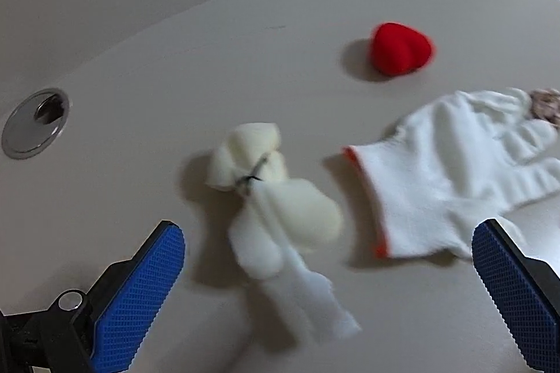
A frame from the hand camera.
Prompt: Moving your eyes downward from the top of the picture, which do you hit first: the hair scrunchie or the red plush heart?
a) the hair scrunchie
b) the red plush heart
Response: b)

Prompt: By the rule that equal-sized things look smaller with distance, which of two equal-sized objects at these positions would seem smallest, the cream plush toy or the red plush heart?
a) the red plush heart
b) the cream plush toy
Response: a)

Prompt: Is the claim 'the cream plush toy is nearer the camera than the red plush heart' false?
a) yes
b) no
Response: b)

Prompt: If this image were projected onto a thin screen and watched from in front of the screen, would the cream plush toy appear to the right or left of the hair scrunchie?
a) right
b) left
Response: b)

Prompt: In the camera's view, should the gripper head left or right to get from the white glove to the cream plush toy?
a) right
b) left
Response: b)

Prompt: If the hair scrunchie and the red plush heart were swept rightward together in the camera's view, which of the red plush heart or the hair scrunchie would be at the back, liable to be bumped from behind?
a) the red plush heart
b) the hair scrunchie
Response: a)

